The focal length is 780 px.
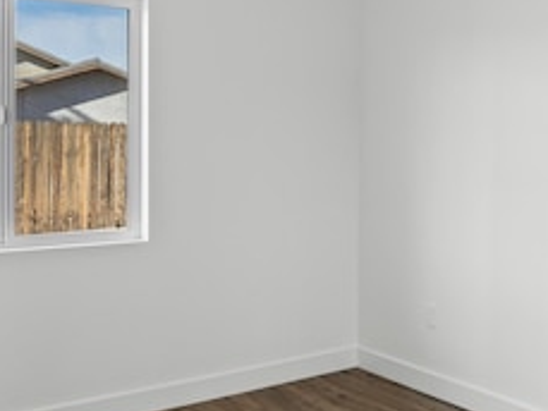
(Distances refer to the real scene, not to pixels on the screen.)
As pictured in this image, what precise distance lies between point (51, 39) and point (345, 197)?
70.1 inches

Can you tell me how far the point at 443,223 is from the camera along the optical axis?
3.94 m

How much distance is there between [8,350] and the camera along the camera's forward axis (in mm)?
3725

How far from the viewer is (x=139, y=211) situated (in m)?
4.05

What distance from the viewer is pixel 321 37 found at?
4405 mm

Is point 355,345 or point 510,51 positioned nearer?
point 510,51

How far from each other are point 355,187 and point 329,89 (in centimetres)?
60

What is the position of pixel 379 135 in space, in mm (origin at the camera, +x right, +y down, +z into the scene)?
(611, -406, 4397)

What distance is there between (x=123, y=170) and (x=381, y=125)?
4.62 feet

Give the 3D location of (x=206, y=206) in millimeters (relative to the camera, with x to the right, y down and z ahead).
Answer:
(-322, -3, 4154)

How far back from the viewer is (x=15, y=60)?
12.3 ft

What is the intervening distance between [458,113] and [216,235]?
141 centimetres

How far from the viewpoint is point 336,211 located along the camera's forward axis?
4.54 metres

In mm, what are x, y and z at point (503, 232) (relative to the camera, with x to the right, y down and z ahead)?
(1091, 133, 3573)

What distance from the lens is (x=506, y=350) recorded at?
3.59 metres

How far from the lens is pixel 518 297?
3.51 meters

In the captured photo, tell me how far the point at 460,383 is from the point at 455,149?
46.2 inches

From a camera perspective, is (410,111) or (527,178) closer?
(527,178)

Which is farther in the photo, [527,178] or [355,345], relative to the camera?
[355,345]

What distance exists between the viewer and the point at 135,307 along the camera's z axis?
13.1 feet

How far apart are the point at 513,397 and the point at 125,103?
7.71ft
